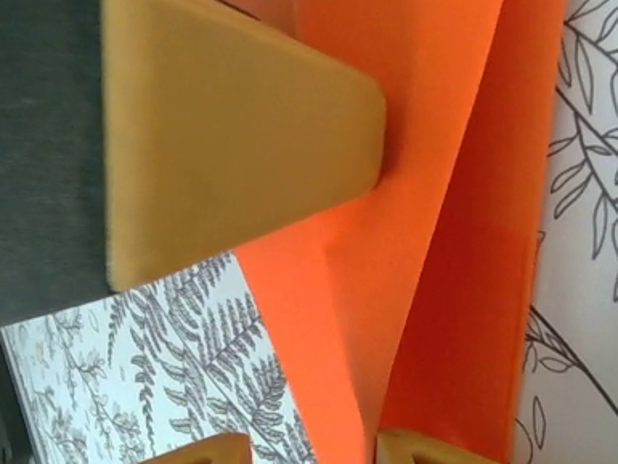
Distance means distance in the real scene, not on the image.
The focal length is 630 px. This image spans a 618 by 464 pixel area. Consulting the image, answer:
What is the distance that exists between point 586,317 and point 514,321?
0.011 metres

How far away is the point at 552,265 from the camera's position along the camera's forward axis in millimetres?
87

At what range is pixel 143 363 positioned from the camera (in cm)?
20.1

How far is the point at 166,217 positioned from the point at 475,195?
0.046 meters

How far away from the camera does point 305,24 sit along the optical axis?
12.0 cm

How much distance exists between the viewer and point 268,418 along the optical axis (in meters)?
0.146

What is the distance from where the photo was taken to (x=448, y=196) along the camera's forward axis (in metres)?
0.097

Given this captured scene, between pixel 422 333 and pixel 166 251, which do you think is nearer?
pixel 166 251

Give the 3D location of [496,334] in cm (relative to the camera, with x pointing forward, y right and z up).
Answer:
(9.4, 2.8, -1.5)

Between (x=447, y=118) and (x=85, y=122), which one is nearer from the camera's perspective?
(x=85, y=122)

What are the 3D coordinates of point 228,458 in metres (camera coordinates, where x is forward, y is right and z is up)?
(0.081, -0.010, -0.029)

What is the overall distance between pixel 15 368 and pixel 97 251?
1.019ft

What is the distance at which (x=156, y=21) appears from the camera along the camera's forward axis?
2.61 inches

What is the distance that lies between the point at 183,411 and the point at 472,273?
114mm

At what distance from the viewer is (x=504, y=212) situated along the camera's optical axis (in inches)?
3.57

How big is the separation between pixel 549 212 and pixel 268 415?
8.5 centimetres

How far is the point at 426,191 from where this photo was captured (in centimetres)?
9.6

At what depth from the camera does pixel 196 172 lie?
0.243 feet

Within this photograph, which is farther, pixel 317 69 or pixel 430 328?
pixel 430 328

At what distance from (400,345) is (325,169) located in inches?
1.47

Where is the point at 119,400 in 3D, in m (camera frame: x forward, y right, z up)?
(0.220, -0.066, -0.059)
